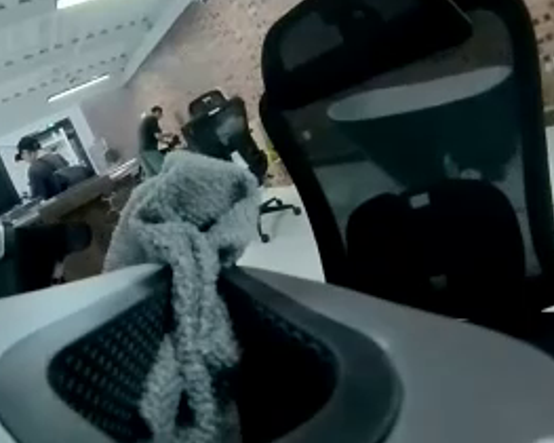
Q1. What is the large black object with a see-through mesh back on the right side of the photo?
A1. It is an office chair.

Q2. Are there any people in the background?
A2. Yes, there are people in the background.

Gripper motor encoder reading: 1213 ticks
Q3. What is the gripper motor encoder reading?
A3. The gripper motor encoder reads 1213 ticks.

Q4. Give the range difference of the surface at (49, 209) relative to the surface at (209, 218). Answer in mm.
A4. 449 mm

Q5. Can you tell how far the surface at (283, 110) is from the camera (mm)?
A5. 615 mm

Q6. camera to the chair at (424, 136) distance pls
Answer in mm.
A6. 504 mm

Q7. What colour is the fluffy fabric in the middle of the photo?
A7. The fluffy fabric is grey.

